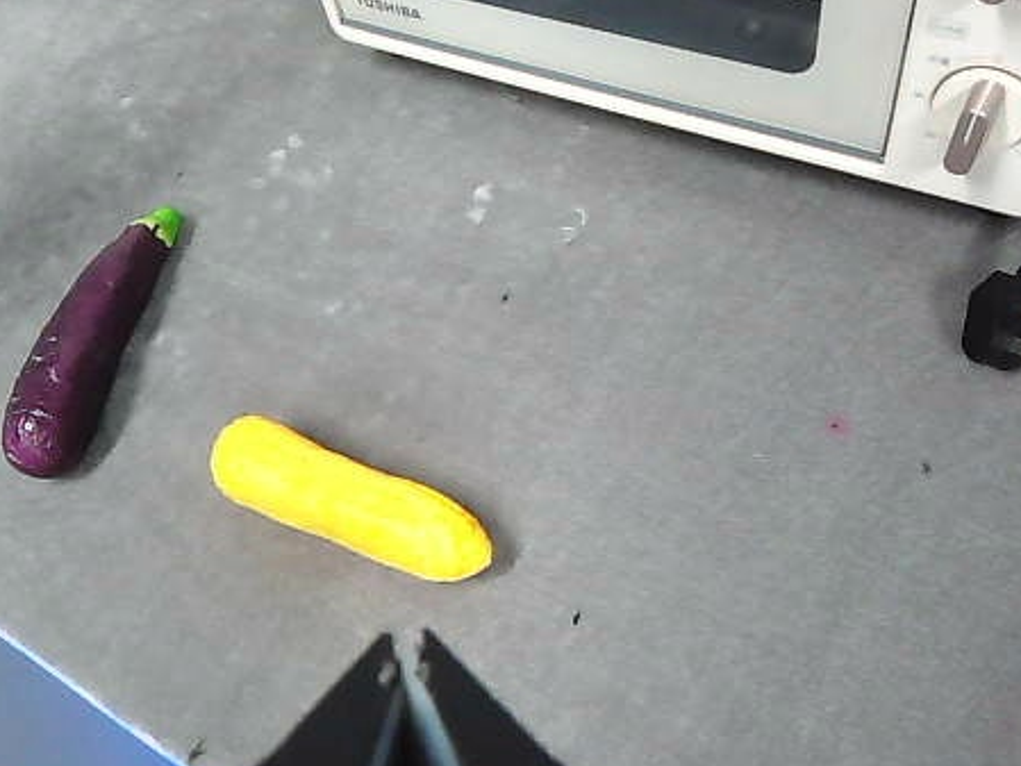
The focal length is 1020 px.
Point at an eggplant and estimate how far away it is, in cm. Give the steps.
Position in the image: (82, 344)
Edge pixels: (48, 320), (123, 352)
Span in pixels = √((123 - 48)² + (352 - 320)²) = 82 px
Real span ≈ 3.7 cm
Depth = focal length × real span / span in pixels = 1020 × 3.7 / 82 = 46.0 cm
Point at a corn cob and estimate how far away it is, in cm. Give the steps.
Position in the image: (349, 501)
Edge pixels: (214, 445), (493, 563)
Span in pixels = √((493 - 214)² + (563 - 445)²) = 303 px
Real span ≈ 12.9 cm
Depth = focal length × real span / span in pixels = 1020 × 12.9 / 303 = 43.4 cm
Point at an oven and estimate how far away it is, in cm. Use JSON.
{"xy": [728, 7], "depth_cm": 41.2}
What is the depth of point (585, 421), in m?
0.440
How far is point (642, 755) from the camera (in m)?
0.372
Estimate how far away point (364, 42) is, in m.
0.549
